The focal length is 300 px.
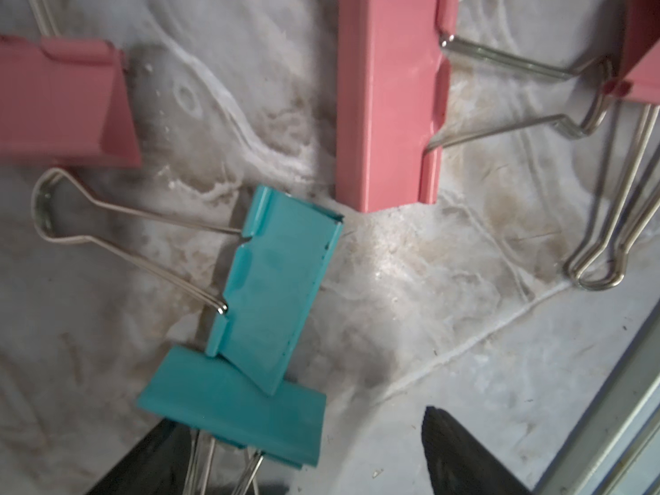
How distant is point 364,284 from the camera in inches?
3.95

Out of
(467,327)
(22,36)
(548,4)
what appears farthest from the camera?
(467,327)

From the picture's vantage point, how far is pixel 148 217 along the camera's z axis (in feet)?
0.265

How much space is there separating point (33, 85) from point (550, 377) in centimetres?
18.3

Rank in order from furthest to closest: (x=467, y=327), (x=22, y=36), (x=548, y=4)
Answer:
(x=467, y=327) > (x=548, y=4) > (x=22, y=36)

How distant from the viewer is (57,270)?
81mm

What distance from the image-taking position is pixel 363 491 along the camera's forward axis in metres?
0.126

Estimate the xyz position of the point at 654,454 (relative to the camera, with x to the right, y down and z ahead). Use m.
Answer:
(0.153, 0.092, 0.152)

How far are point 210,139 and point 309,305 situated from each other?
5.0 cm

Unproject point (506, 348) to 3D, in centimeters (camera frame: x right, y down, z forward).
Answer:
(6.6, 3.6, 11.8)

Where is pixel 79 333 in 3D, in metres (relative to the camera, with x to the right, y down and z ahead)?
(-0.078, 0.025, 0.087)

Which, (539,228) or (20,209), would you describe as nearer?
(20,209)

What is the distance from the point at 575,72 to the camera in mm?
93

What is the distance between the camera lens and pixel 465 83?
0.089m

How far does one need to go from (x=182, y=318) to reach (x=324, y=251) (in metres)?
0.052

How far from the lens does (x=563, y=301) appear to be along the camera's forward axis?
117mm

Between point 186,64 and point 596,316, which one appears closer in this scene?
point 186,64

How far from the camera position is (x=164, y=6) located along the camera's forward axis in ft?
0.231

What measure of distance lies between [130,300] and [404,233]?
3.44 inches

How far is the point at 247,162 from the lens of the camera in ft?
0.273

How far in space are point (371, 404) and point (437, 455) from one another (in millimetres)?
32

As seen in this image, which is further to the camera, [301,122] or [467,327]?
[467,327]

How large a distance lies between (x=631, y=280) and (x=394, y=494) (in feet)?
0.401
